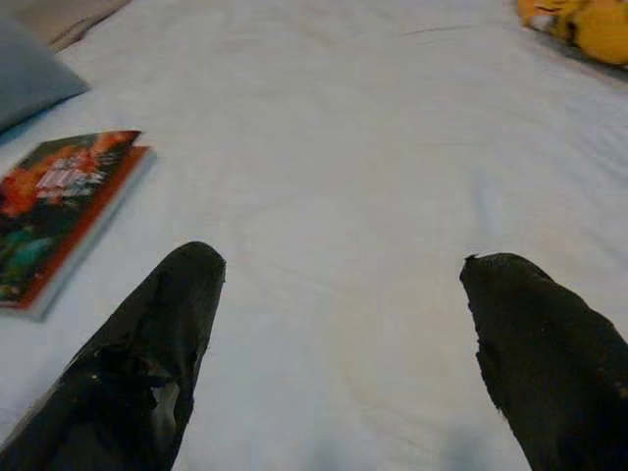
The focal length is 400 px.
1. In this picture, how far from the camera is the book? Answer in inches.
14.1
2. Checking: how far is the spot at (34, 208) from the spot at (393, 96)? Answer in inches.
14.8
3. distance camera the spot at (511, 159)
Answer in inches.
14.0
